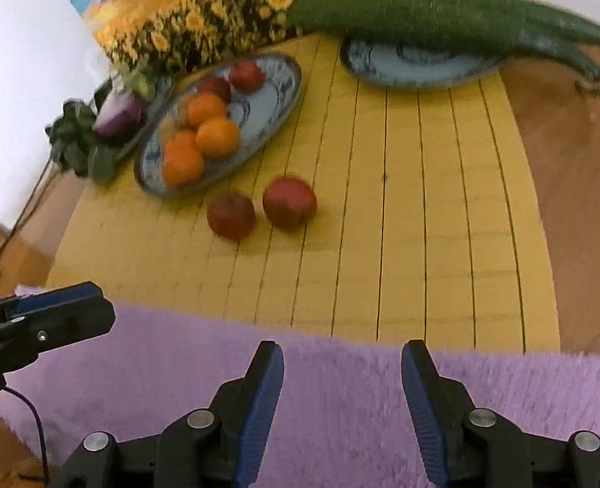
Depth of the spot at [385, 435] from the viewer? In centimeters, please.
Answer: 13.7 centimeters
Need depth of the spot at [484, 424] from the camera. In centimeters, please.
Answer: 6.8 centimeters
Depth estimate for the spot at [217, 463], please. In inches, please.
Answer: 2.6 inches
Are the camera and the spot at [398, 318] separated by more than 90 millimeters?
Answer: yes
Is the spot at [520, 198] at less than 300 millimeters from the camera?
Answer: yes
